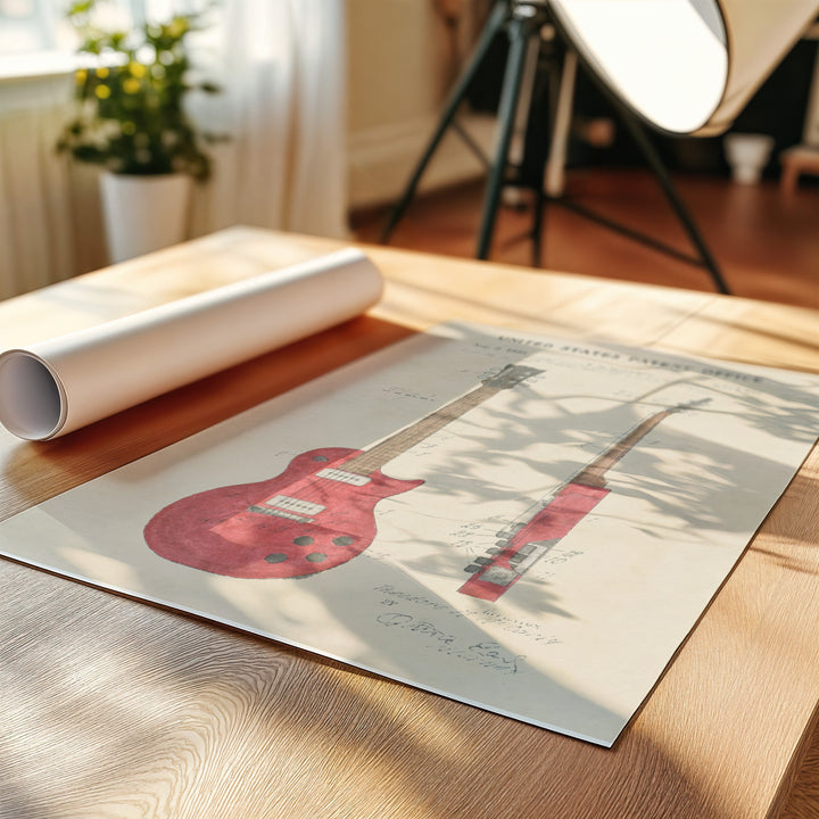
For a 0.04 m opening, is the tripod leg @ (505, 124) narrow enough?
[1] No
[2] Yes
[2] Yes
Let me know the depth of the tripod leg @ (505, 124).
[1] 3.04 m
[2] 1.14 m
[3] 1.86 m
[1] 3.04 m
